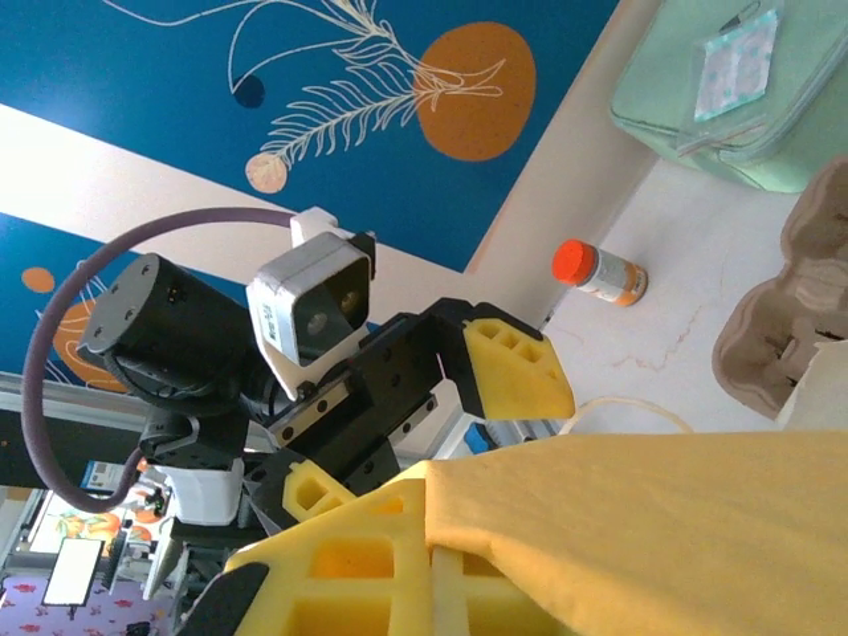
Is the napkin at (663,531) supposed to come closer to the camera or go farther from the camera to get to the orange-capped bottle?

farther

With the gripper fingers opening to 100 mm, is the orange-capped bottle narrow enough to fit between them? True or false?

true

If the camera stays put, does the orange-capped bottle need to go right or left to end up horizontally centred?

left

Say whether the napkin at (663,531) appears up or down from the orange-capped bottle in the image.

down

